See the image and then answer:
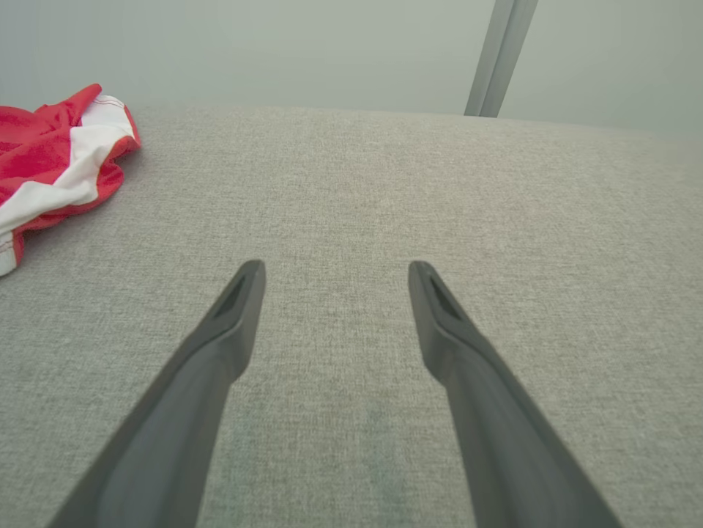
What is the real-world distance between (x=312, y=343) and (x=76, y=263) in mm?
132

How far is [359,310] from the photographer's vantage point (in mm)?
173

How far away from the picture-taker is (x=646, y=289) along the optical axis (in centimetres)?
20.1

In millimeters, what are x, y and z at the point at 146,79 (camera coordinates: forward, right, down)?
(589, -359, -324)

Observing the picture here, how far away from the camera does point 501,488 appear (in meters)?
0.060

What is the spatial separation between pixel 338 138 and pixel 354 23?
0.396 metres

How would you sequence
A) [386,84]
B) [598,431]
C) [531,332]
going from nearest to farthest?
[598,431], [531,332], [386,84]

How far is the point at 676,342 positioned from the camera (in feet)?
0.584

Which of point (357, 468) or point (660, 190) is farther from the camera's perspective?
point (660, 190)

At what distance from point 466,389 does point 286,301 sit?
4.38 inches

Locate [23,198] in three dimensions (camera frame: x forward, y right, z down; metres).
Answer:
(0.161, -0.161, -0.032)

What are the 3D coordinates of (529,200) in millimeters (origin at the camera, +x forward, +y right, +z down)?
(252, 122, -43)

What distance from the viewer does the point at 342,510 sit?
0.120m

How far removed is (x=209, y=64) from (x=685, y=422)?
70.9 cm

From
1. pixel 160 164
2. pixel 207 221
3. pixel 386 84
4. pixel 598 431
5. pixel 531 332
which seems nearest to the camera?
pixel 598 431

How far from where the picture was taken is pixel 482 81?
66.3 cm

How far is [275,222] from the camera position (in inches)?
8.30

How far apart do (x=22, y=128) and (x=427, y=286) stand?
331mm

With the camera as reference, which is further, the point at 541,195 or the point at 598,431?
the point at 541,195

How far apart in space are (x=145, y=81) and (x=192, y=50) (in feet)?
0.344

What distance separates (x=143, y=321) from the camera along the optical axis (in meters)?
0.157

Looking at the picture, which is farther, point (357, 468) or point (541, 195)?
point (541, 195)

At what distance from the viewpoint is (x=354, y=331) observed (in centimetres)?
16.5
